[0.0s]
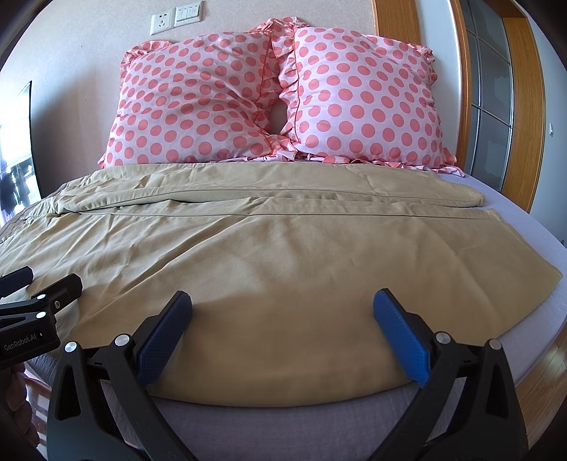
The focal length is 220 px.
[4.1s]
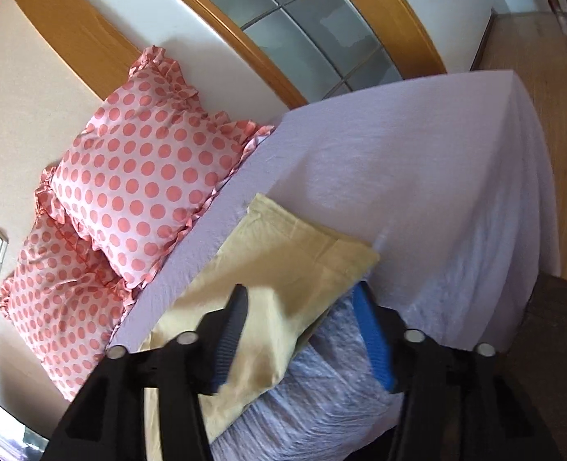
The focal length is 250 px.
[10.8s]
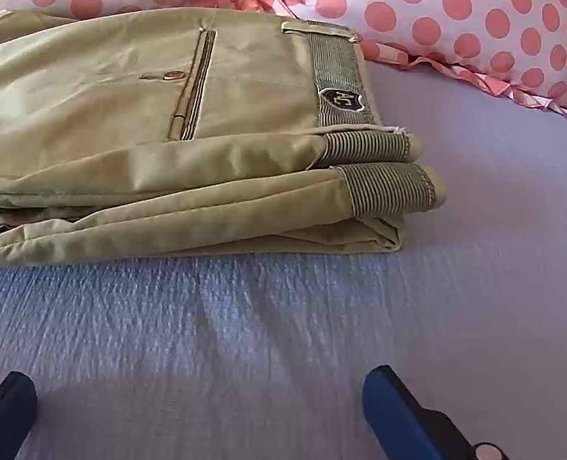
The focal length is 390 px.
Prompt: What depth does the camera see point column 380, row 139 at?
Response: 126 mm

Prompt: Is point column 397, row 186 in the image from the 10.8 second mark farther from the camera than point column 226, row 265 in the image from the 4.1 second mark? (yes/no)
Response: no

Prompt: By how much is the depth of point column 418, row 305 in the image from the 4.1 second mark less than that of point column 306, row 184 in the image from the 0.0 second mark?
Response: 159 mm

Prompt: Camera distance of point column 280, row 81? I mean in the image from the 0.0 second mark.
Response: 424 mm

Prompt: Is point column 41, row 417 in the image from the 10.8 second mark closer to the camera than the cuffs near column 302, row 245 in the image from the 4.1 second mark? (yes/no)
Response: yes

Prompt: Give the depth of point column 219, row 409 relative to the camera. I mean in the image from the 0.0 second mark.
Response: 65 mm

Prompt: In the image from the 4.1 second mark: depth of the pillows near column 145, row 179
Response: 387 mm

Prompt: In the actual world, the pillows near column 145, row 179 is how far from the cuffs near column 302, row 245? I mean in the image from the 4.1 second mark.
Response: 346 mm

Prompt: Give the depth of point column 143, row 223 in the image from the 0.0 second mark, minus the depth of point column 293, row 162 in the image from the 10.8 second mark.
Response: 64 mm

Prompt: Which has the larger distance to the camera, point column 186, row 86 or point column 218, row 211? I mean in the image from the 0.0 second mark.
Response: point column 186, row 86

